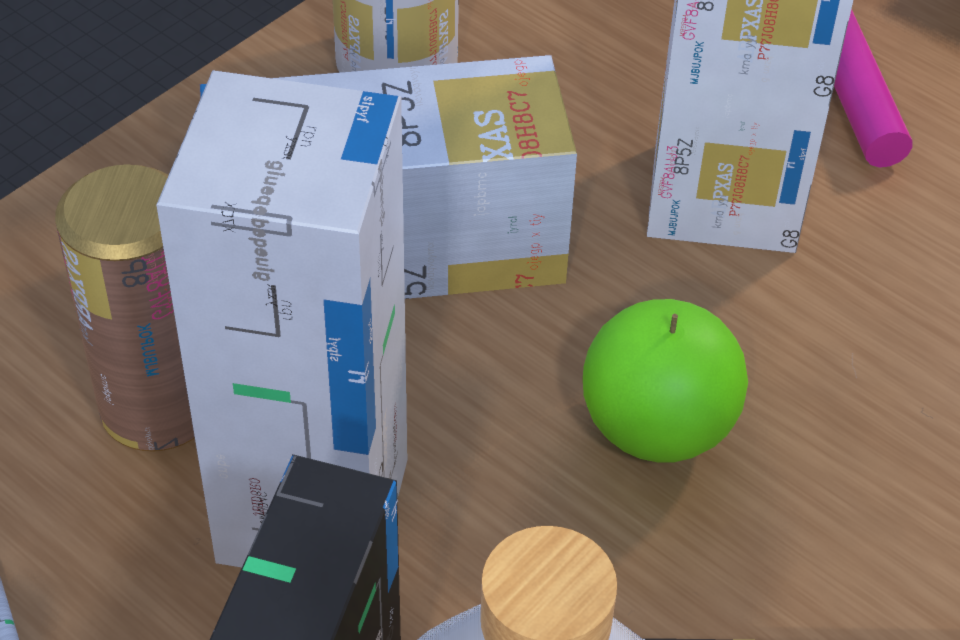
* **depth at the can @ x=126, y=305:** 723mm
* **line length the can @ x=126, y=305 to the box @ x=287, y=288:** 129mm
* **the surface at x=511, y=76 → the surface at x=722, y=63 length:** 100mm
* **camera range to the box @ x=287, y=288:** 620mm
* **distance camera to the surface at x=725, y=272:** 881mm
